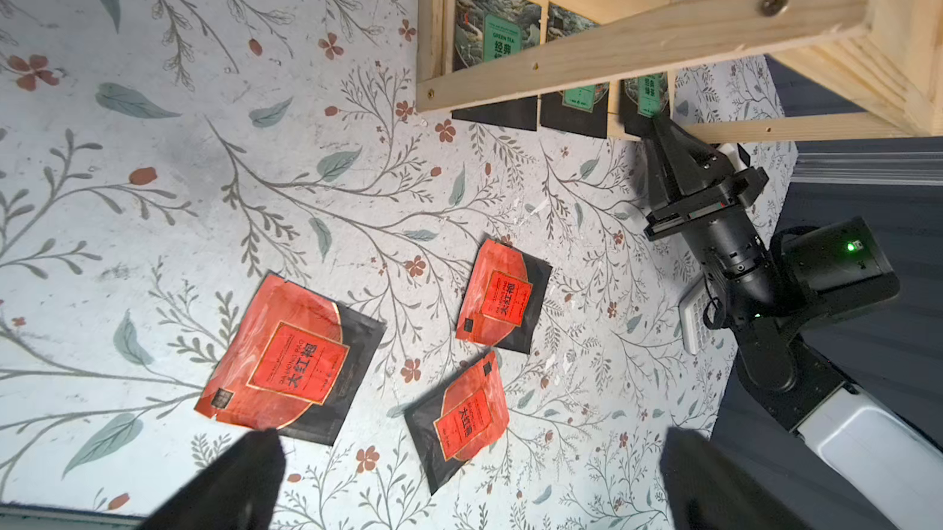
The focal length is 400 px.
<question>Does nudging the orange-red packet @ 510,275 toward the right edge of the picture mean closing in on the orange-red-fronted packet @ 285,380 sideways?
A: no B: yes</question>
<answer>A</answer>
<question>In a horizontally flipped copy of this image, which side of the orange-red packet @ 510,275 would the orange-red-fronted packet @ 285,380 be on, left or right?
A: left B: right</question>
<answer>B</answer>
